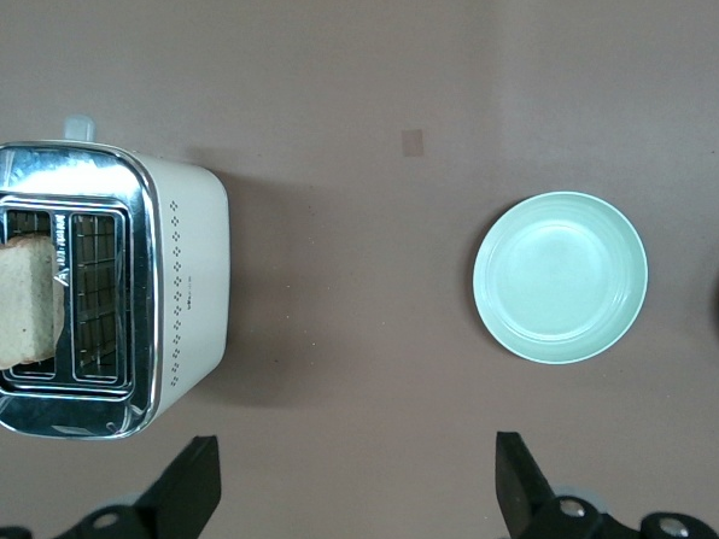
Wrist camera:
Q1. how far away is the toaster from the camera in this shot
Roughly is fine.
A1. 42 cm

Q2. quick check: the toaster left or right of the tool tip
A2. left

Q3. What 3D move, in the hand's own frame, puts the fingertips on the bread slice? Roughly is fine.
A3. 28 cm to the left, then 2 cm up, then 21 cm forward

